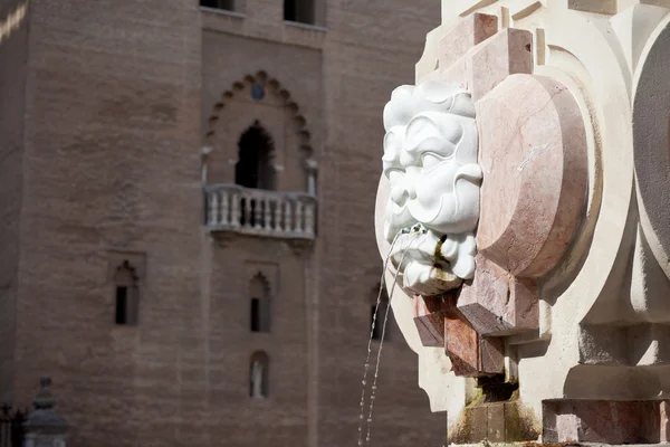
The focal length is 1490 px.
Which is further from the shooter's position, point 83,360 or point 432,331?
point 83,360

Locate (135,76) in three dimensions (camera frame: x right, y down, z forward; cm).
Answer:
(-237, -175, 1773)

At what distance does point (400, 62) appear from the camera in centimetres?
1986

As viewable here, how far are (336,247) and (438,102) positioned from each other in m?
14.6

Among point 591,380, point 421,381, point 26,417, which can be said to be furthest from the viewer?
point 26,417

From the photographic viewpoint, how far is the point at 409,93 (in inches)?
175

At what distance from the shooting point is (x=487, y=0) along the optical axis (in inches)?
184

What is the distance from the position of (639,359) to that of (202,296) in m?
14.1

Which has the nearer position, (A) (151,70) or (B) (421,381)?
(B) (421,381)

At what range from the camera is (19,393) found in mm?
16688

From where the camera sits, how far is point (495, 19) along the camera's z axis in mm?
4535

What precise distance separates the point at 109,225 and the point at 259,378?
261 centimetres

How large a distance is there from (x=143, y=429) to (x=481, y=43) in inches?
522

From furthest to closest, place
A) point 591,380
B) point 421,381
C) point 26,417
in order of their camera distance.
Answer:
point 26,417 → point 421,381 → point 591,380

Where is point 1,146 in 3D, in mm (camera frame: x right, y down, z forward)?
(-3975, -912, 17781)

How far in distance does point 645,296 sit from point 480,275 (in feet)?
1.87

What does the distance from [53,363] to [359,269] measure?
4.28m

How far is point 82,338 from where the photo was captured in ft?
55.6

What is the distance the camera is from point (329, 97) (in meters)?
19.3

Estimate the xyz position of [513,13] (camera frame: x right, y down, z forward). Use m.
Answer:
(0.53, -0.62, 4.45)

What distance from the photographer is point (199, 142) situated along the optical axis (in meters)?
18.2

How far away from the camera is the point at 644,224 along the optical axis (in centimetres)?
376

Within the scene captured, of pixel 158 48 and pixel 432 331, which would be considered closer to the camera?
pixel 432 331
